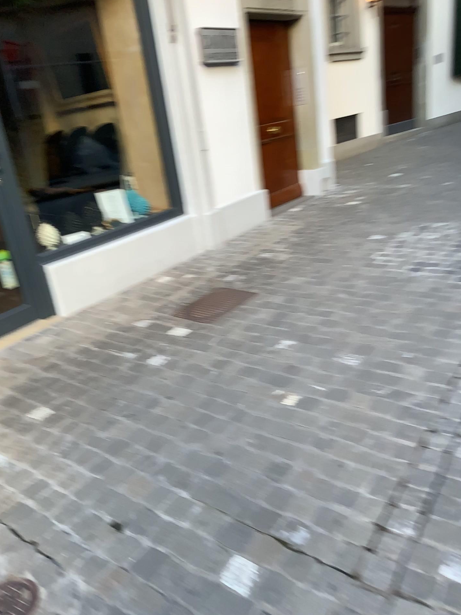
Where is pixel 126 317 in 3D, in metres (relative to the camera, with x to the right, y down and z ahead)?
(-0.68, 0.07, 3.39)

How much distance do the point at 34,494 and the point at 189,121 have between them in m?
3.22

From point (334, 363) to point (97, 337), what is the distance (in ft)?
4.82

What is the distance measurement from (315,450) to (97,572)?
0.86 metres

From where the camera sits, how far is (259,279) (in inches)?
148

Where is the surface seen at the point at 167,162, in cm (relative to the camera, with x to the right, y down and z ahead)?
(-53, -121, 431)

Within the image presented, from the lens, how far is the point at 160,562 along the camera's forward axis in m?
1.58

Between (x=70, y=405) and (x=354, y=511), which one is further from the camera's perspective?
(x=70, y=405)

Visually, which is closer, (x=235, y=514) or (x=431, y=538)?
(x=431, y=538)

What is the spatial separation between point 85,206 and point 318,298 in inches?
87.5

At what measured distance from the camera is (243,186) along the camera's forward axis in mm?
4905

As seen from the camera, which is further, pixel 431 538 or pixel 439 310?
pixel 439 310

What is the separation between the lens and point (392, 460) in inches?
73.2

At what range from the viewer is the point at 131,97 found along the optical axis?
4.34 metres

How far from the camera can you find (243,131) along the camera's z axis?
4793 millimetres

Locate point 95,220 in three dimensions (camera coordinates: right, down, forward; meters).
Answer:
(-1.12, -0.71, 4.25)

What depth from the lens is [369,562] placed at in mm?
1493

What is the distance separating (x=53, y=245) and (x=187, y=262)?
1.16 metres

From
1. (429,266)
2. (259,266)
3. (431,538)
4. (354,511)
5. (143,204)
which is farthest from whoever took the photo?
(143,204)

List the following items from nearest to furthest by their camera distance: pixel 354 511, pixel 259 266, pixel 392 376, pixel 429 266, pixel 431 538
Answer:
pixel 431 538 < pixel 354 511 < pixel 392 376 < pixel 429 266 < pixel 259 266

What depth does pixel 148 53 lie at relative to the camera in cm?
403

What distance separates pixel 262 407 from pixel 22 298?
1942mm

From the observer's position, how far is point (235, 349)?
282 centimetres
